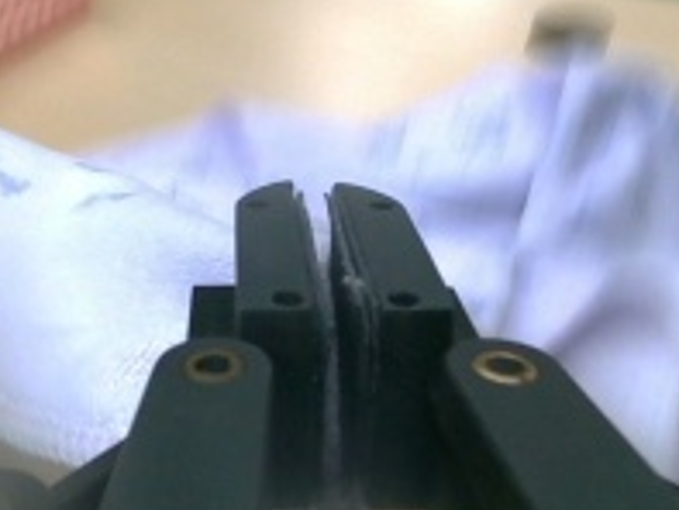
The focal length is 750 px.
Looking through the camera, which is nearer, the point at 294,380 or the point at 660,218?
the point at 294,380

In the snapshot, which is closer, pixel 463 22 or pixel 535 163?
pixel 535 163

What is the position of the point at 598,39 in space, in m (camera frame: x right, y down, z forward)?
(0.162, -0.138, 0.489)

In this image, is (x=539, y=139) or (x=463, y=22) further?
(x=463, y=22)

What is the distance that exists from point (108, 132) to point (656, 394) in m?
0.341

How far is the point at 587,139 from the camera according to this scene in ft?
1.113

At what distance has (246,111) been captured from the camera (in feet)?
1.513

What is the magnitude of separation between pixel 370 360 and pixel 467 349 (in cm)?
1.1

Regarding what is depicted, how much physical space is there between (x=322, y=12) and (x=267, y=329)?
0.510 metres

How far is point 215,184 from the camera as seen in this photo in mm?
404

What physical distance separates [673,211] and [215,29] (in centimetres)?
34.8

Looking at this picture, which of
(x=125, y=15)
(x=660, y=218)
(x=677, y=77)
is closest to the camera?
(x=660, y=218)

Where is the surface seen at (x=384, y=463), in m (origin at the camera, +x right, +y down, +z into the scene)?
(0.004, 0.021, 0.081)

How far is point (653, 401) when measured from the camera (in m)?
0.279

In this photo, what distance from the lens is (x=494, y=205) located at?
0.337m

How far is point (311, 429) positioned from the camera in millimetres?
79

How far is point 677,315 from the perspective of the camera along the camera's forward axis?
0.316 m

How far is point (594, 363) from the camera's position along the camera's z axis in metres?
0.285

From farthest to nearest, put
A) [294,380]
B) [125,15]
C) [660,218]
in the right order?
[125,15]
[660,218]
[294,380]

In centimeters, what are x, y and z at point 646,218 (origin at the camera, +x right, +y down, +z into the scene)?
(12.6, -1.6, 32.9)

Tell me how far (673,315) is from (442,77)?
0.220 m

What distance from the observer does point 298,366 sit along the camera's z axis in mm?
77

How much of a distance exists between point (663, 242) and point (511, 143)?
0.076 m
